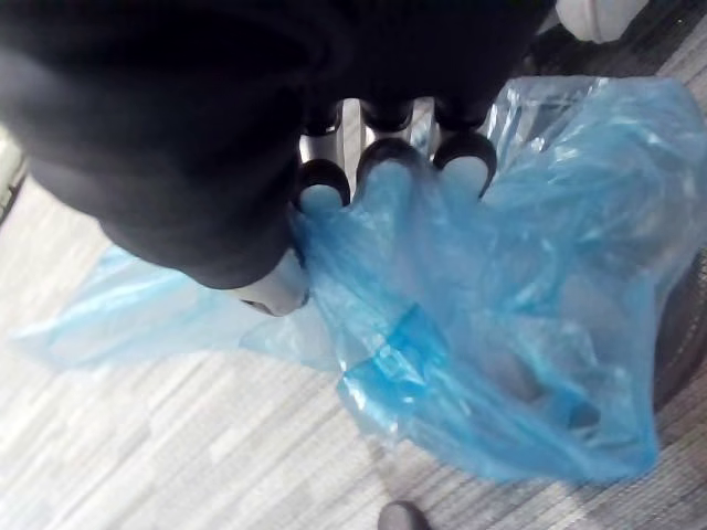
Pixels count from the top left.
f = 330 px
1. Range to the spot at pixel (29, 465)?
(a) 2369 mm
(b) 1172 mm
b
2. Depth to the spot at pixel (241, 102), please.
(a) 28 mm
(b) 47 mm
(c) 132 mm
(d) 79 mm
b
3. Which object, the spot at pixel (284, 169) or the spot at pixel (505, 387), has more distance to the camera?
(a) the spot at pixel (284, 169)
(b) the spot at pixel (505, 387)
b
4. From the spot at pixel (394, 282), how far is the spot at pixel (505, 387)?
(a) 148 mm
(b) 104 mm
(c) 302 mm
(d) 212 mm
b
5. Depth of the spot at pixel (98, 475) from the viewer?
(a) 1531 mm
(b) 300 mm
(c) 889 mm
(d) 517 mm
c
6. Looking at this photo, what's the depth of the spot at pixel (394, 282)?
(a) 173 mm
(b) 309 mm
(c) 97 mm
c
7. How far do you reckon the spot at pixel (284, 169) is from the spot at pixel (98, 475)?
(a) 1193 mm
(b) 256 mm
(c) 118 mm
(d) 552 mm
a
